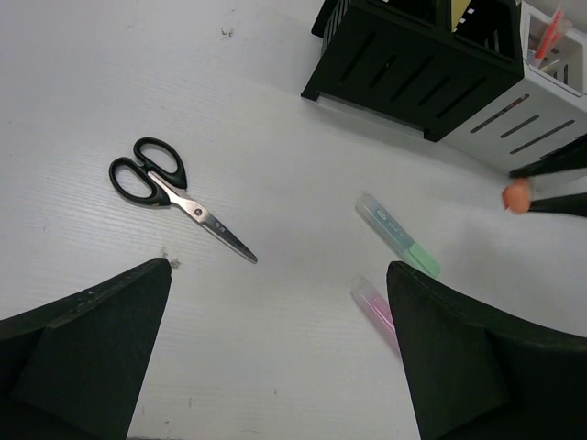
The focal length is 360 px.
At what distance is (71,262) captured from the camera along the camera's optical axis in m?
0.293

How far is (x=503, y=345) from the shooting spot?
6.8cm

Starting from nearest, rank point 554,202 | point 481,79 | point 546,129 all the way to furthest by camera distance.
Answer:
point 554,202 < point 481,79 < point 546,129

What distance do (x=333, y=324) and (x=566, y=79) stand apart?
1.225 ft

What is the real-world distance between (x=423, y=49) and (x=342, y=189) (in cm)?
15.3

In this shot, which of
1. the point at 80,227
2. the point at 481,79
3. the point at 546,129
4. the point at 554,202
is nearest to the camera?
the point at 554,202

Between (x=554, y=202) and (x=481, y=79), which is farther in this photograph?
(x=481, y=79)

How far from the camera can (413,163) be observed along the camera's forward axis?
1.424 feet

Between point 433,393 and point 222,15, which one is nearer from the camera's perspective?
point 433,393

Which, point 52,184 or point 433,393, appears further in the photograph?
point 52,184

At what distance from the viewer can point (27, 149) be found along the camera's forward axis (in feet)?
1.009

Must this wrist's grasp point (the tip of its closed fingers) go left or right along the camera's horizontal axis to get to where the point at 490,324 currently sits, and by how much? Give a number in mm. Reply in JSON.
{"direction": "right", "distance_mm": 51}

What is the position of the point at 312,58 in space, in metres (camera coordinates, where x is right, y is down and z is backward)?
(0.028, -0.204, -0.434)

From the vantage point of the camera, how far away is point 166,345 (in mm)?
297

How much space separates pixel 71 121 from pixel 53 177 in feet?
0.187

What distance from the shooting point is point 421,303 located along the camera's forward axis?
110 millimetres

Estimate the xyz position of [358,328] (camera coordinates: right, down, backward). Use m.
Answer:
(0.068, 0.101, -0.352)

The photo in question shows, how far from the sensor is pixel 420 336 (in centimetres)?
11.2

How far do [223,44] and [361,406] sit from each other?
0.405m

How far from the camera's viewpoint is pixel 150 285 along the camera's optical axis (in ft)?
0.427

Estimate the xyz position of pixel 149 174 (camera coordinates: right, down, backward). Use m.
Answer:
(-0.128, -0.047, -0.327)

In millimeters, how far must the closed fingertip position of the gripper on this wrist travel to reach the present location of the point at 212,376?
197

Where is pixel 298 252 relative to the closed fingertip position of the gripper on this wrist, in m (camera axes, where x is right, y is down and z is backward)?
(0.015, 0.010, -0.207)

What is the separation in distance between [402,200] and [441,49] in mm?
159

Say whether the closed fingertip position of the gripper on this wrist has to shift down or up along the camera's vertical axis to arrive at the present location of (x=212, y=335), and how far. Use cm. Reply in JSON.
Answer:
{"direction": "down", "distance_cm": 7.9}

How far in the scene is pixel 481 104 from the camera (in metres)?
0.383

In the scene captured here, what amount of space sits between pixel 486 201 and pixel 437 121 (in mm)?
124
